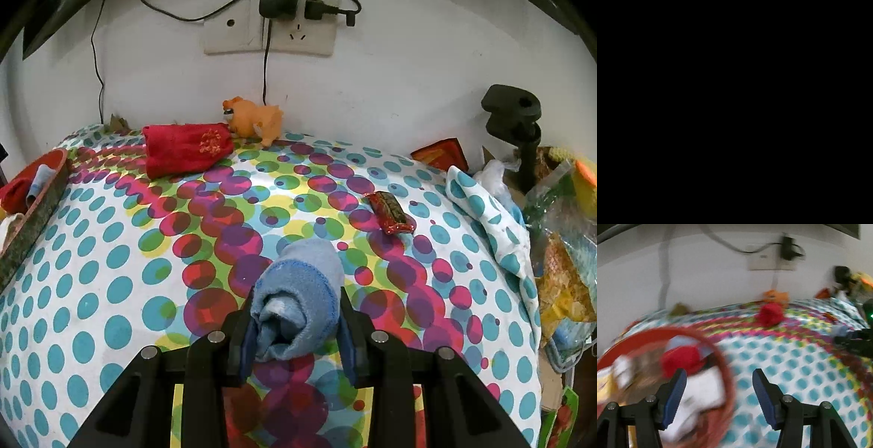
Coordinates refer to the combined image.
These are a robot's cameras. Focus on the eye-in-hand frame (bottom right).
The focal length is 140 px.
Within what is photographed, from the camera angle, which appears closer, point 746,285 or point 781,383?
point 781,383

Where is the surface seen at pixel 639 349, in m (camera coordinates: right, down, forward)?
(-0.241, 0.035, 0.296)

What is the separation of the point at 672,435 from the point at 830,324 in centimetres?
47.2

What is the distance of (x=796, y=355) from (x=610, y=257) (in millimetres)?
571

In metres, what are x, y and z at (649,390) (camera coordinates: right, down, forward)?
(-0.158, 0.105, 0.215)

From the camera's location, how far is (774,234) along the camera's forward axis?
33.0 cm

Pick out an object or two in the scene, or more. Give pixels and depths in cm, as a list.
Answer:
- red tray (728,374): 21.2 cm

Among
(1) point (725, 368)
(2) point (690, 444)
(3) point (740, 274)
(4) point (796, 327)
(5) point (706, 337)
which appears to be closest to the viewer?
(2) point (690, 444)

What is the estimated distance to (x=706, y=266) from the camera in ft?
1.178

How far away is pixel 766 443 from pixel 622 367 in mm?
286

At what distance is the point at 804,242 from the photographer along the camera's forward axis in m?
0.353

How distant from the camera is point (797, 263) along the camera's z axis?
40.0 centimetres

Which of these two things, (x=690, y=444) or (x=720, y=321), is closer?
(x=690, y=444)

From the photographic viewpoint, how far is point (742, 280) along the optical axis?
41.1cm

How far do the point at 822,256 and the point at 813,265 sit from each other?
0.063m

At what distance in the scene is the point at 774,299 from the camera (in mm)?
414

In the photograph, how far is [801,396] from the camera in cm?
21.2

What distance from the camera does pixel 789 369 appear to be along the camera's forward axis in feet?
0.851
